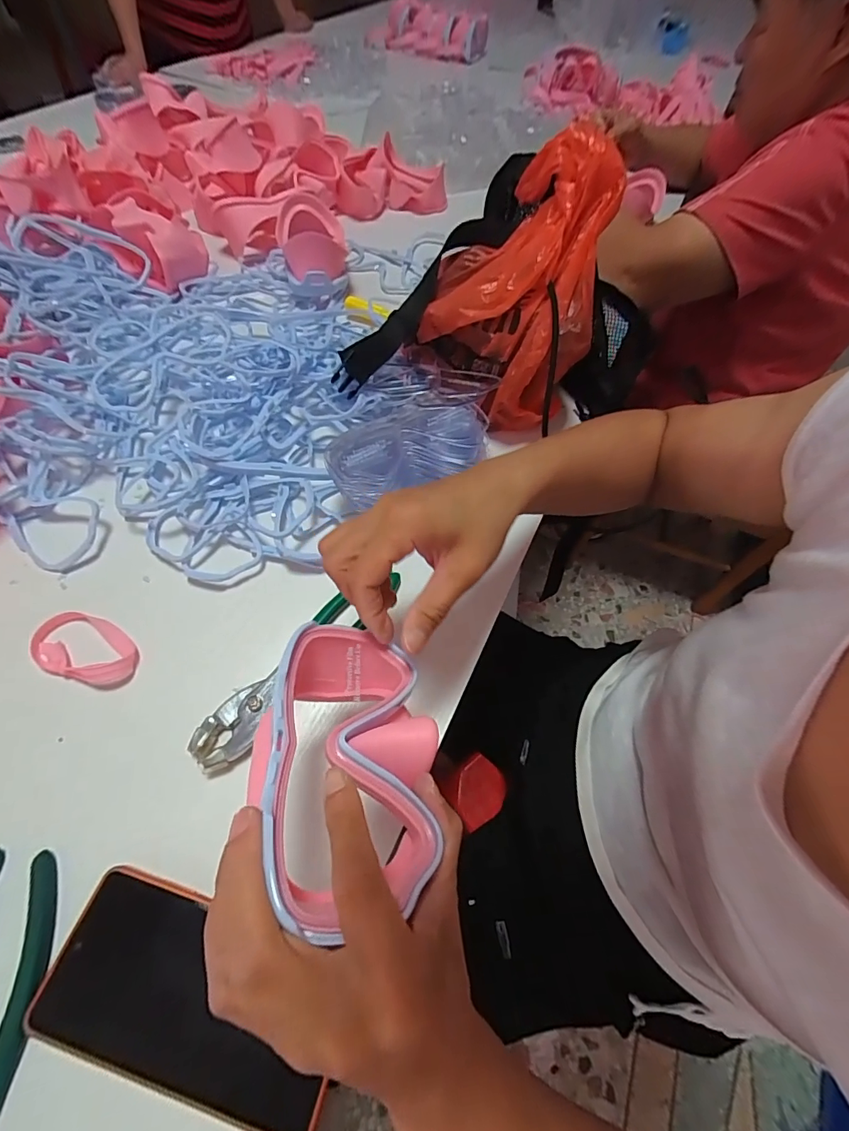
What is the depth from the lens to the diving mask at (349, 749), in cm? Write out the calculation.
Edge pixels: (321, 624), (337, 947)
Real size parallel to the image plane ≈ 16.4 cm
Size in the image = √((337 - 321)² + (947 - 624)²) = 323 px
Focal length ≈ 450 px
Distance from the camera = focal length × real size / size in the image = 450 × 16.4 / 323 = 22.8 cm
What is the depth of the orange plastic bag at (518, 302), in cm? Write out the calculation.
Edge pixels: (603, 131), (491, 430)
Real size parallel to the image plane ≈ 30.7 cm
Size in the image = √((603 - 491)² + (430 - 131)²) = 319 px
Distance from the camera = focal length × real size / size in the image = 450 × 30.7 / 319 = 43.3 cm
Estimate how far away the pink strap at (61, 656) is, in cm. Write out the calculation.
Edge pixels: (33, 633), (138, 665)
Real size parallel to the image plane ≈ 8.4 cm
Size in the image = √((138 - 33)² + (665 - 633)²) = 110 px
Distance from the camera = focal length × real size / size in the image = 450 × 8.4 / 110 = 34.4 cm
